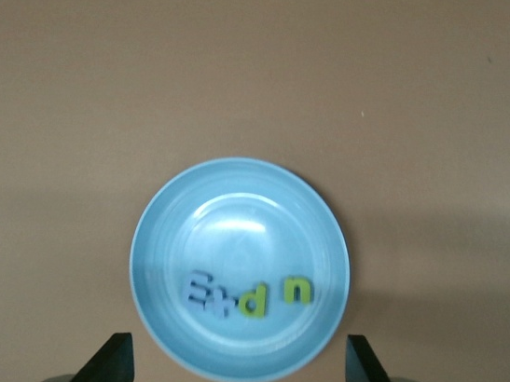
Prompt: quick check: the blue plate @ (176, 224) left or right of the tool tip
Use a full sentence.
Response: Relative to the gripper, the blue plate @ (176, 224) is on the left.

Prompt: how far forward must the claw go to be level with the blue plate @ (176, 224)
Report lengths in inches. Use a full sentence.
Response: In the pointing direction, the distance still to close between the jaws and the blue plate @ (176, 224) is 7 in.

